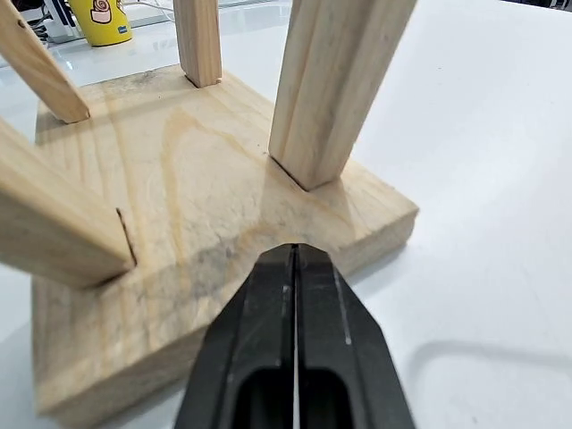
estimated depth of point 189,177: 13.6 cm
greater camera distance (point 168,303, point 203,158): Point 203,158
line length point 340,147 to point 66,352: 12.7 cm
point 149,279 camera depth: 9.3 cm
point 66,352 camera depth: 8.3 cm
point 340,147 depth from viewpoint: 12.6 cm
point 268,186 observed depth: 13.1 cm
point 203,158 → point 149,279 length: 7.8 cm
